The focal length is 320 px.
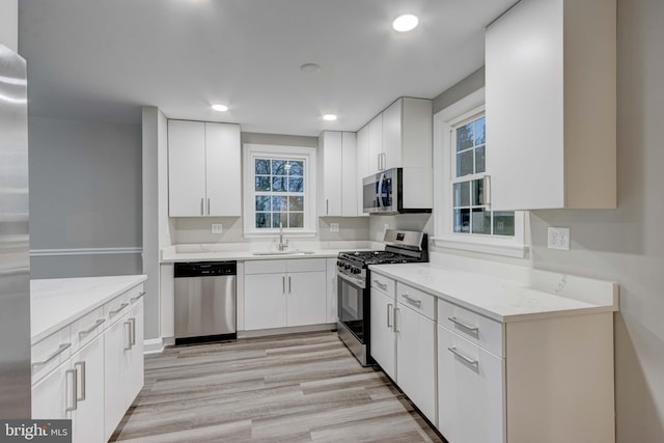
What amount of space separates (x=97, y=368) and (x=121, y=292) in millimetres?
427

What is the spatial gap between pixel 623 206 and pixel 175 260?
3553 millimetres

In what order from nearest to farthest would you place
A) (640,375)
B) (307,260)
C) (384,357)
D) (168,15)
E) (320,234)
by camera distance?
(640,375)
(168,15)
(384,357)
(307,260)
(320,234)

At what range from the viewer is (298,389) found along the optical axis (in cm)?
248

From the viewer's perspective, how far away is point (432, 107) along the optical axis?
3.05 m

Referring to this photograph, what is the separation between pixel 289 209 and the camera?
4.48 meters

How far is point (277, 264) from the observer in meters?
3.62

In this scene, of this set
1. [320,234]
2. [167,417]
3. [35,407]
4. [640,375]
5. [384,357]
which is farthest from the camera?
[320,234]

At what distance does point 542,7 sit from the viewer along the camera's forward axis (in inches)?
60.2

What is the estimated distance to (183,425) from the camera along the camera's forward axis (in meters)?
2.05

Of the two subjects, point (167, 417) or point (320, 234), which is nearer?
point (167, 417)

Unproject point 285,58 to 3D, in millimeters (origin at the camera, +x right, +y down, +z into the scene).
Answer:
(-330, -1166, 2275)

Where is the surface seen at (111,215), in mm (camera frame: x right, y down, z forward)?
(-2707, -76, 3902)

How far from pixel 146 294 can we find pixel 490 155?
3.34m

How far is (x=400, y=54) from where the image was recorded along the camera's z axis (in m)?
2.21

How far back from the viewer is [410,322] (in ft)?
7.06

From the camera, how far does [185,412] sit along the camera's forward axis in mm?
2197

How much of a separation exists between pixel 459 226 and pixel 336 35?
183 centimetres

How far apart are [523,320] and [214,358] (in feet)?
8.96

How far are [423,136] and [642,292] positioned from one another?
80.6 inches

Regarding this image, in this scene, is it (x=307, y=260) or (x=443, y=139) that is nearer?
(x=443, y=139)

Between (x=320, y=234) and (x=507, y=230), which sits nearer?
(x=507, y=230)

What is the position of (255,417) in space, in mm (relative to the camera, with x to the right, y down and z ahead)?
(-513, 1318, 2137)
